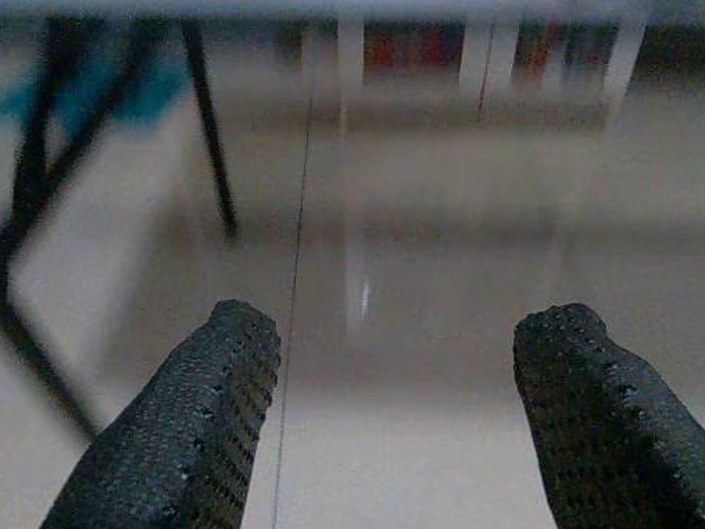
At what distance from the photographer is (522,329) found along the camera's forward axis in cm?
10.2

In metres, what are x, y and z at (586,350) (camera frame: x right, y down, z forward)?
(0.032, 0.012, 0.077)

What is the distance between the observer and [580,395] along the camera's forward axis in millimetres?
74

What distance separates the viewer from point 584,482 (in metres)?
0.073

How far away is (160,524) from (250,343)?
3.2 cm

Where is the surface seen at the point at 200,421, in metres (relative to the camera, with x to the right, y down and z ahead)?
(-0.018, 0.018, 0.065)

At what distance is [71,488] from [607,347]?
2.76 inches

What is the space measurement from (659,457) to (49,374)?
0.600 metres

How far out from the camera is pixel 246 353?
0.081 meters

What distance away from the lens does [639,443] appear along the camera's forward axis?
6.3cm

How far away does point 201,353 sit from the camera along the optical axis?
76mm

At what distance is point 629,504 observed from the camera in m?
0.064

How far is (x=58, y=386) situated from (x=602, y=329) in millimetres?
596

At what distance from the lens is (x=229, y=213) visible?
3.907 ft

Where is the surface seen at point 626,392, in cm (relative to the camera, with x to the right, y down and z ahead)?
(3.3, 1.6, 6.7)

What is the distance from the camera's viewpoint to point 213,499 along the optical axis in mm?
65

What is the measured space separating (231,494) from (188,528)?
1.4 centimetres
